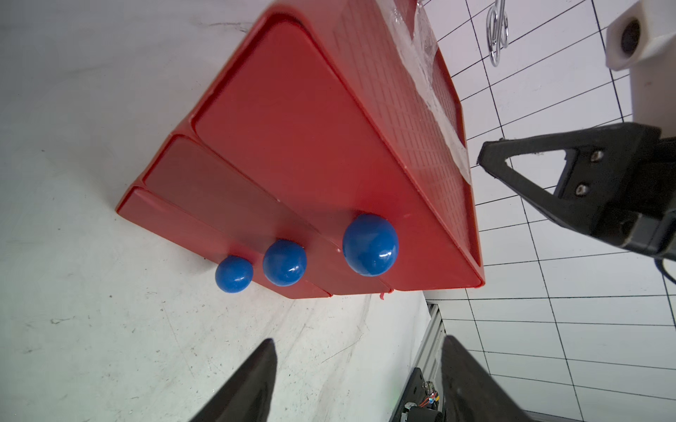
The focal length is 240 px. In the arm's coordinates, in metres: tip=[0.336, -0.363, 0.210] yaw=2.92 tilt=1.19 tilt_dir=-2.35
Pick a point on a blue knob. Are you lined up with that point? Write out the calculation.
Blue knob: at (370, 244)
Spot straight below the gripper: (170, 338)
Gap right in the image ≈ 0.011 m
Gap up in the image ≈ 0.042 m
Image right, in the arm's axes = (cos(yaw), sin(yaw)) = (cos(2.92), sin(2.92)) = (-0.976, 0.220)
Image up, in the arm's axes = (-sin(yaw), cos(yaw)) = (-0.220, -0.976)
Move = gap right × image right + gap up × image up = 0.011 × (-0.976, 0.220) + 0.042 × (-0.220, -0.976) = (-0.020, -0.039) m
Target = tip + move = (0.336, -0.363) + (-0.020, -0.039) = (0.316, -0.402) m
Distance to move = √((-0.020)² + (-0.039)²) = 0.044 m
Lined up (within 0.02 m)? 0.044 ≥ 0.02, so no
